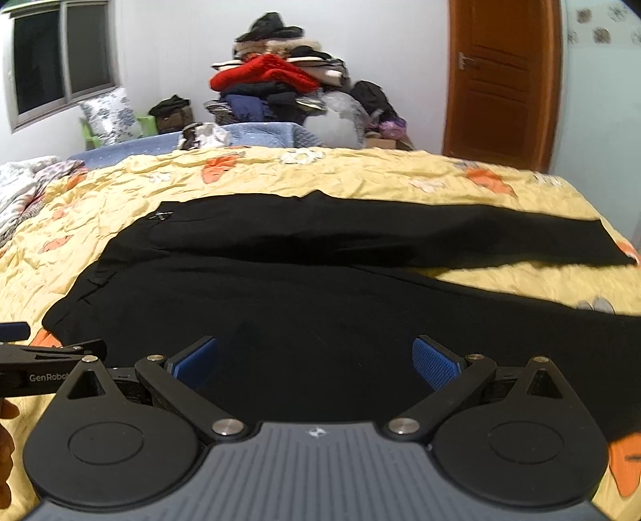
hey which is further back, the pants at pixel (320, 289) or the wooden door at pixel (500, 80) the wooden door
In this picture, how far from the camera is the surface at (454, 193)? 0.452m
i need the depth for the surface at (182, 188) 0.539m
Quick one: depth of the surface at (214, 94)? 2.331m
